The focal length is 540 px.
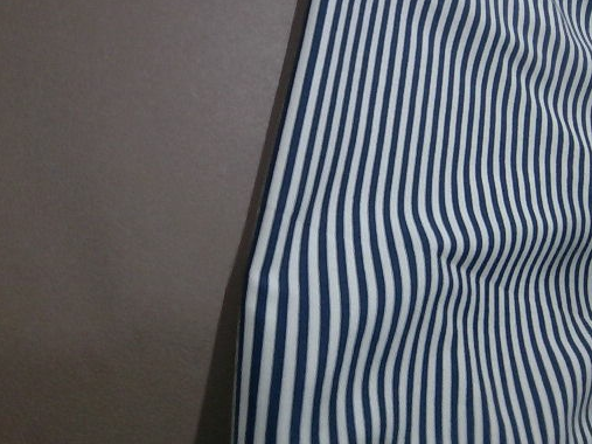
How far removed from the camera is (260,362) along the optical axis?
6.31 inches

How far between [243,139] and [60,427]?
98 mm

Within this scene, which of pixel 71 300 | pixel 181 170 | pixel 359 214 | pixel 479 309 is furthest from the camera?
pixel 479 309

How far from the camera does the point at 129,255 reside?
0.152 metres

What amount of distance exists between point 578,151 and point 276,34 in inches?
6.12

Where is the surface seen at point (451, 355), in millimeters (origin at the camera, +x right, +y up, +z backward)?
(55, -47, -195)

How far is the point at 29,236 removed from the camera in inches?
5.51

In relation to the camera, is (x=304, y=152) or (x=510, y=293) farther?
(x=510, y=293)

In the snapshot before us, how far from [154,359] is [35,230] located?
1.86 inches

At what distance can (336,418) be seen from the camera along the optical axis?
165 mm

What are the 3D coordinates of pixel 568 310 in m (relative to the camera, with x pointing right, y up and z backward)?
(0.117, -0.038, -0.239)

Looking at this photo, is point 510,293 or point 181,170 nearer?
point 181,170

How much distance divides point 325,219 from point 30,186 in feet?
0.292

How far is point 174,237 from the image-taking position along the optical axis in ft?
0.522

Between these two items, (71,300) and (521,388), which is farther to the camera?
(521,388)

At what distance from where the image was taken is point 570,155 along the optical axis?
0.252 metres

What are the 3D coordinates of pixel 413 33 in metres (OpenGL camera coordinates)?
(0.048, 0.076, -0.219)

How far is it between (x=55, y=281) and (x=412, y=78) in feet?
0.489

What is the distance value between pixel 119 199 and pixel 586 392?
7.63 inches

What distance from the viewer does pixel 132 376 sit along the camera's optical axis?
147mm

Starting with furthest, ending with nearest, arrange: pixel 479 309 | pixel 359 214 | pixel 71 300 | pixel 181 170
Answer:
1. pixel 479 309
2. pixel 359 214
3. pixel 181 170
4. pixel 71 300

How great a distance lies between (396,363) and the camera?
182 millimetres

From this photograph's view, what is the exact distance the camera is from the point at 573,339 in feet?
0.755
